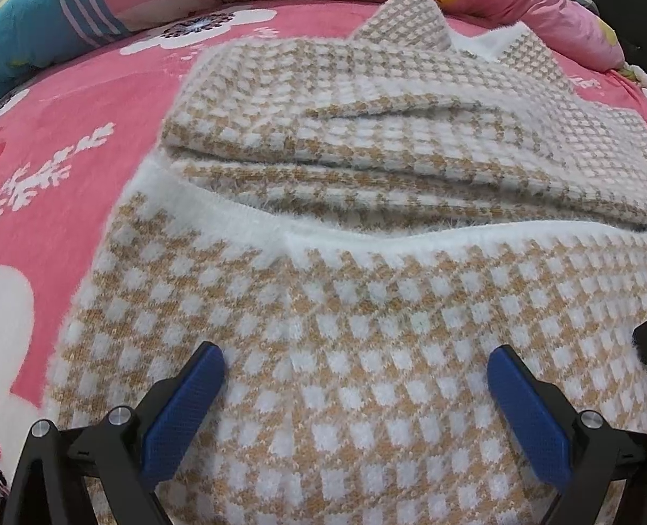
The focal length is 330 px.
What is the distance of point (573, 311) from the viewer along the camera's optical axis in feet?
0.333

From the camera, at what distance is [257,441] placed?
3.54 inches

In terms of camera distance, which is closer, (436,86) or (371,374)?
(371,374)

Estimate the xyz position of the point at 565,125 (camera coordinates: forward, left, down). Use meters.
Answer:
(0.187, -0.184, -0.106)

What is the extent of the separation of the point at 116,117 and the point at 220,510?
28.9cm

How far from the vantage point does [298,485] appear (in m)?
0.081

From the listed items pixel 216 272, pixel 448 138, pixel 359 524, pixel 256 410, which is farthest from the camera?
pixel 448 138

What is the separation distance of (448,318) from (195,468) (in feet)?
0.330

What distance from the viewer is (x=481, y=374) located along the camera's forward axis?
3.91 inches

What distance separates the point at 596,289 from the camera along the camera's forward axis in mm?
105

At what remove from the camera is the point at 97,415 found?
8.5 cm

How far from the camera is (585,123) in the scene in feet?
0.623

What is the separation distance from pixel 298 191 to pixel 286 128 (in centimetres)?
3.2

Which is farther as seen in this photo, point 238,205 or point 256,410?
point 238,205

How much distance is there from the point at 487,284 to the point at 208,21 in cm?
59.0

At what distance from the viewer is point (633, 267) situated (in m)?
0.109

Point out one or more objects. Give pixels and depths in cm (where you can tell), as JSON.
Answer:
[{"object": "pink flower-printed bedsheet", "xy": [58, 137]}, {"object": "fuzzy tan-and-white checked knit sweater", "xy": [377, 308], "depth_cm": 11.2}]

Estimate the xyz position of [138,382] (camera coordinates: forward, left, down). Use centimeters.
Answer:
(9.6, 6.5, 4.1)
